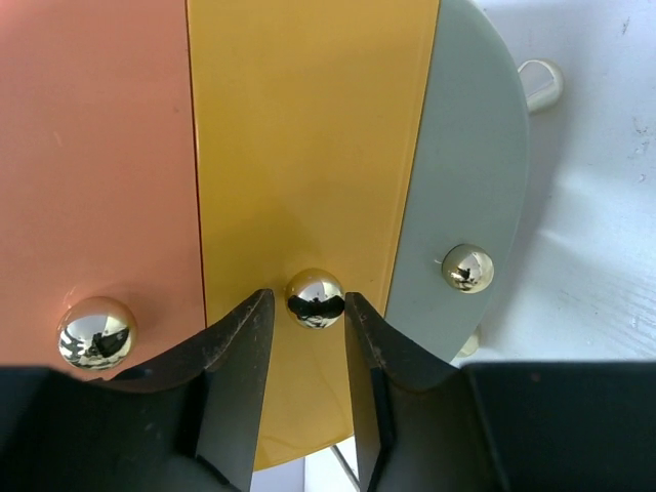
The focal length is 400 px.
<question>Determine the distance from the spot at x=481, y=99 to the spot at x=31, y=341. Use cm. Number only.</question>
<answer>18.0</answer>
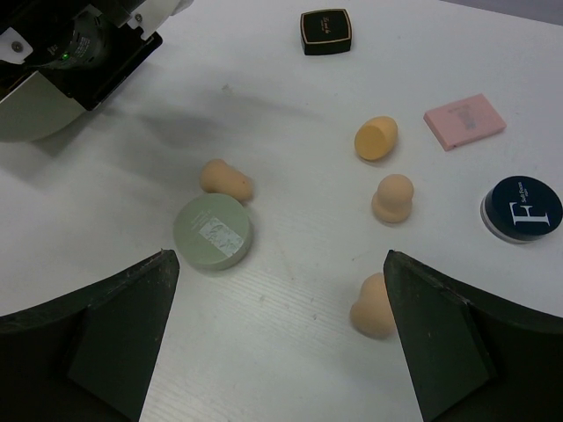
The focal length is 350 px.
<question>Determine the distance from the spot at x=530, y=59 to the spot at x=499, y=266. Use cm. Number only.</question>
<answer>28.3</answer>
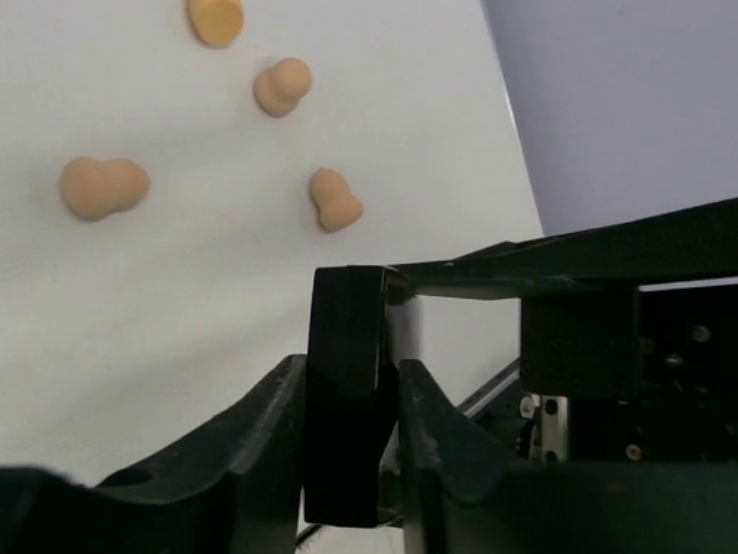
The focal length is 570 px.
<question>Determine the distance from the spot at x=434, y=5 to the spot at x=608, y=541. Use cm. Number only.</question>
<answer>71.5</answer>
